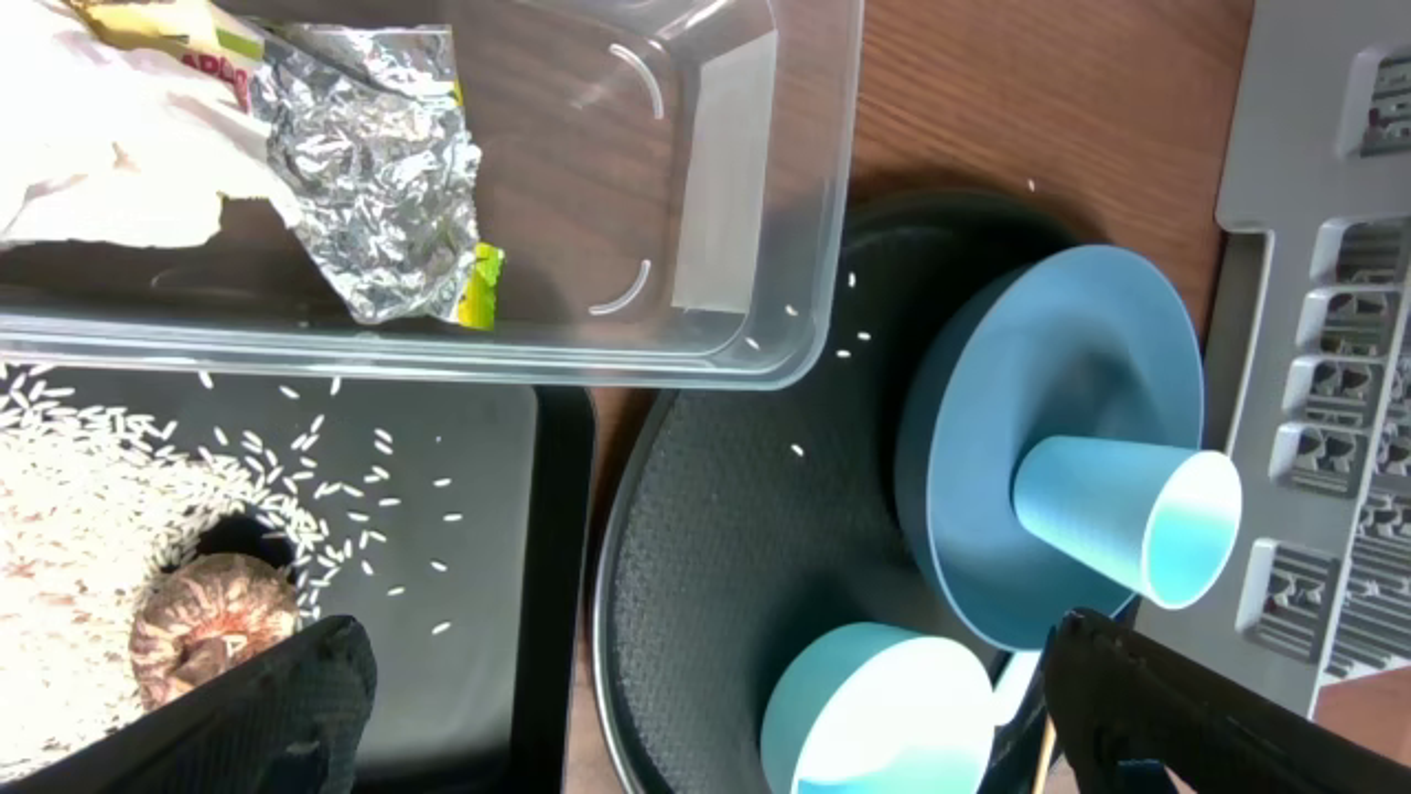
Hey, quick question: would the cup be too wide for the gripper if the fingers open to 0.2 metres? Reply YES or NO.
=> NO.
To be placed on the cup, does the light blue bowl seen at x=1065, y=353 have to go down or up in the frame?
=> Down.
